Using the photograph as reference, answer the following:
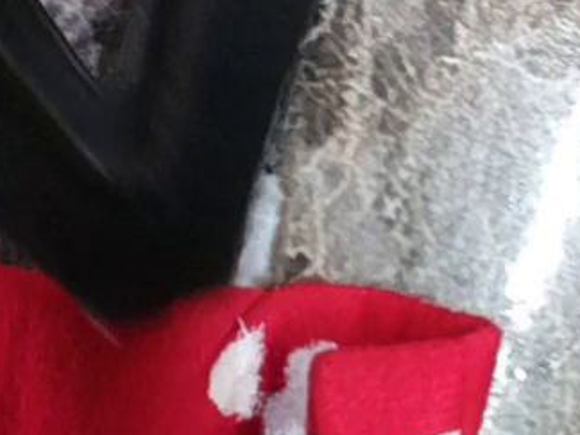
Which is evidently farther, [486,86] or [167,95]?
[486,86]

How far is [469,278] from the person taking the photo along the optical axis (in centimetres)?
9.8

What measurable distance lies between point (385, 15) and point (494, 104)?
25mm

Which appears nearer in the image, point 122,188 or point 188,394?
point 122,188

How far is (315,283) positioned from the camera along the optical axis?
0.099m

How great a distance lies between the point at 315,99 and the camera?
0.103m

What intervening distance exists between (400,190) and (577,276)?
0.034 m

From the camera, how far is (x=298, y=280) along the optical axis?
99mm

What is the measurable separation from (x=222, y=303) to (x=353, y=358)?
0.029 meters

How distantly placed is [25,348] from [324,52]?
7.1 centimetres

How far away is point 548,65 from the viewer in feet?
0.335

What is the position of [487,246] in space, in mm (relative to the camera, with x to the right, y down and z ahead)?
(33, 5, 98)

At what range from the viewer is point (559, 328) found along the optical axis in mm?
96

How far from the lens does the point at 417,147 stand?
0.101m

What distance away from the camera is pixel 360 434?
68 mm

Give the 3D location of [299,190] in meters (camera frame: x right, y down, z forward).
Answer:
(0.002, -0.004, 0.101)

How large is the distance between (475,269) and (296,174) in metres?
0.034

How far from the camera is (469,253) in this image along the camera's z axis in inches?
3.87

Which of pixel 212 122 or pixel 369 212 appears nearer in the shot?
pixel 212 122

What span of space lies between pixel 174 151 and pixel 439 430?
1.73 inches

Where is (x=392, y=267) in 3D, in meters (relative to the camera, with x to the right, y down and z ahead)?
(0.017, 0.008, 0.099)
